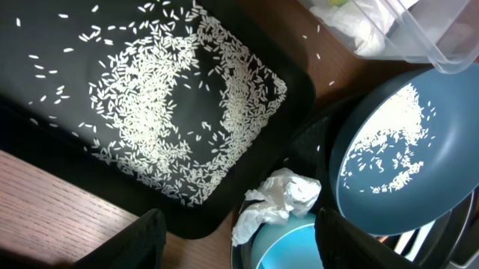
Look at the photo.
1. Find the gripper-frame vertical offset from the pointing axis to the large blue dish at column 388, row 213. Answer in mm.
150 mm down
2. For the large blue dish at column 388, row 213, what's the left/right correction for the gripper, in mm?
186 mm to the right
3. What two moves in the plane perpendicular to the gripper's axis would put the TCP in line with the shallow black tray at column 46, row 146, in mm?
159 mm to the left; 22 mm down
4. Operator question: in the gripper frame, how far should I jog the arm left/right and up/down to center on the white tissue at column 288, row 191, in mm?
48 mm to the right; 86 mm down
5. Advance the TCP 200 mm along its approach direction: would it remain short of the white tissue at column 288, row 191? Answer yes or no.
no
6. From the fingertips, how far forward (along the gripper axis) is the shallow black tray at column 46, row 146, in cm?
approximately 10.2 cm
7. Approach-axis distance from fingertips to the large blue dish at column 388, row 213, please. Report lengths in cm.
approximately 16.0 cm
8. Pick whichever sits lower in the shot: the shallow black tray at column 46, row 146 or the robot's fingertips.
the robot's fingertips
